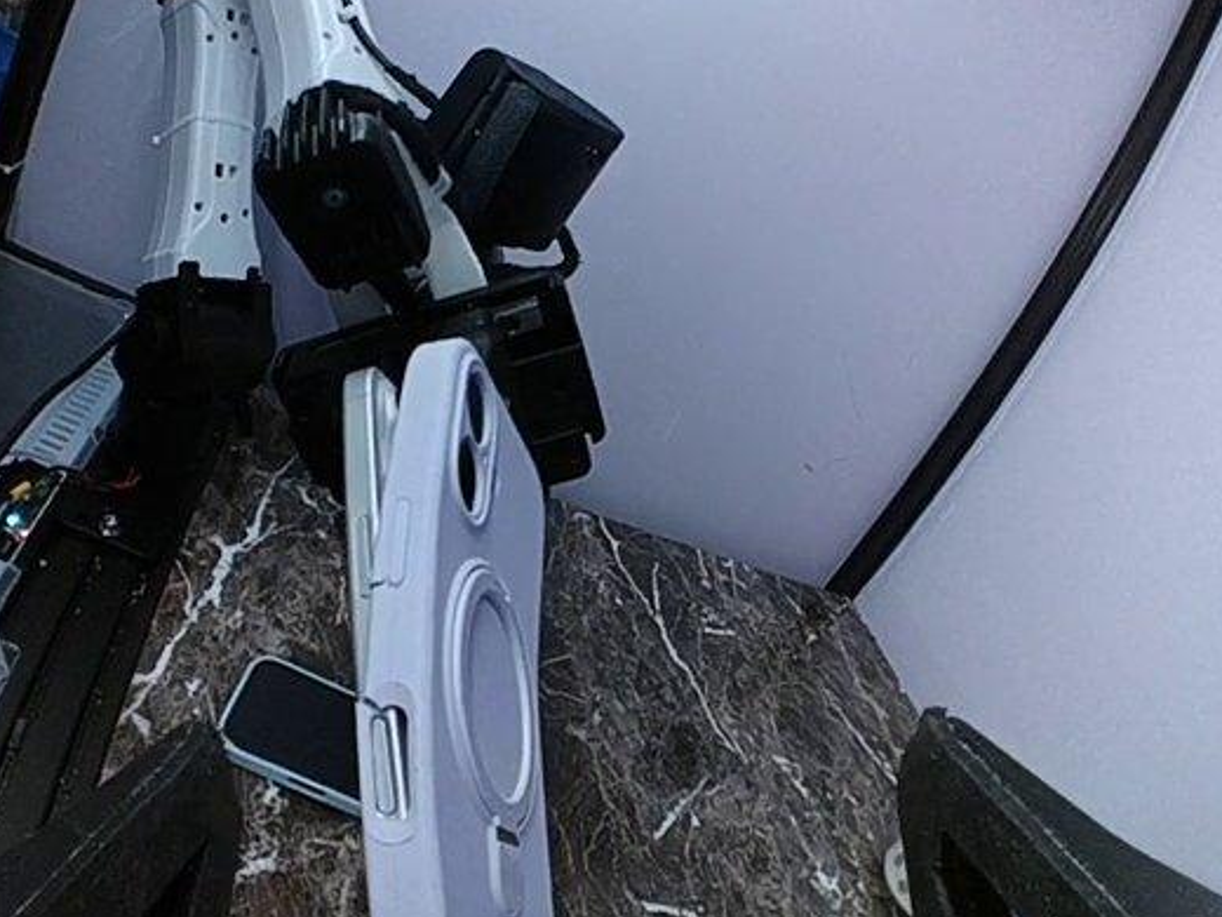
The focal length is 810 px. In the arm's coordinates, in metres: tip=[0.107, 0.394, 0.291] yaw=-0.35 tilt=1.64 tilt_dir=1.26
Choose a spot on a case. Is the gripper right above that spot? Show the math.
Case: pixel (452, 755)
Where the gripper would land: (467, 884)
Offset right in the picture ≈ -0.006 m
Offset up in the picture ≈ 0.022 m
Picture right, in the arm's axes = (cos(yaw), sin(yaw)) = (cos(-0.35), sin(-0.35)) = (0.939, -0.343)
Picture up, in the arm's axes = (-sin(yaw), cos(yaw)) = (0.343, 0.939)
Move = offset right * picture right + offset up * picture up = -0.006 * (0.939, -0.343) + 0.022 * (0.343, 0.939) = (0.002, 0.023) m
Goal = tip + move = (0.107, 0.394) + (0.002, 0.023) = (0.109, 0.417) m
Distance to move = sqrt(0.002^2 + 0.023^2) = 0.023 m
Lined up (within 0.02 m)? 0.023 >= 0.02, so no
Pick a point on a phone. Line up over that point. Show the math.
Phone: pixel (290, 720)
Where the gripper would land: (467, 884)
Offset right in the picture ≈ -0.015 m
Offset up in the picture ≈ 0.219 m
Picture right, in the arm's axes = (cos(yaw), sin(yaw)) = (cos(-0.35), sin(-0.35)) = (0.939, -0.343)
Picture up, in the arm's axes = (-sin(yaw), cos(yaw)) = (0.343, 0.939)
Move = offset right * picture right + offset up * picture up = -0.015 * (0.939, -0.343) + 0.219 * (0.343, 0.939) = (0.061, 0.211) m
Goal = tip + move = (0.107, 0.394) + (0.061, 0.211) = (0.168, 0.605) m
Distance to move = sqrt(0.061^2 + 0.211^2) = 0.220 m
Lined up before moving (within 0.02 m)? 0.220 >= 0.02, so no
